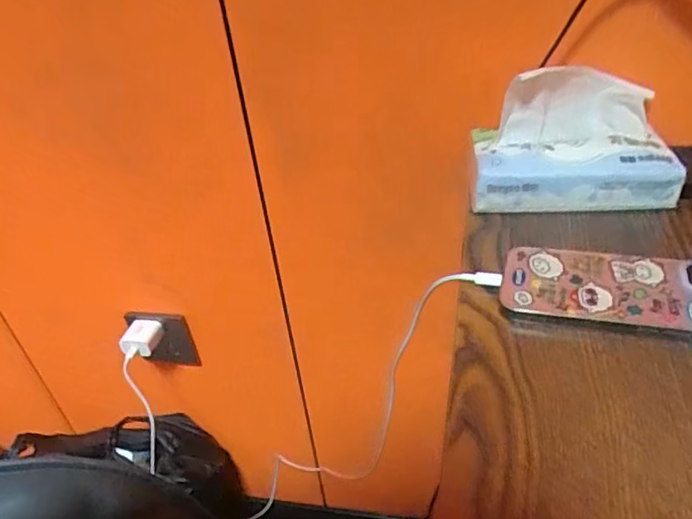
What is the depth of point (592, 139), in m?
0.391
